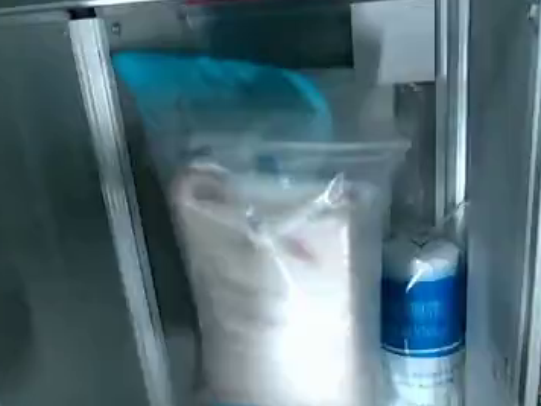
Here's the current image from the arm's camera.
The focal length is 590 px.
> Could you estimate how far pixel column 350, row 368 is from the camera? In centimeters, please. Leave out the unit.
21.2
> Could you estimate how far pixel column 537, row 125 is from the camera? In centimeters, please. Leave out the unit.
11.7
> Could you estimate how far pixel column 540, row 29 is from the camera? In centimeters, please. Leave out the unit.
11.2
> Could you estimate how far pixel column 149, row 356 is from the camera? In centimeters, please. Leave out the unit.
28.8
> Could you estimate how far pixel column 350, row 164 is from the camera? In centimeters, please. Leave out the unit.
20.1
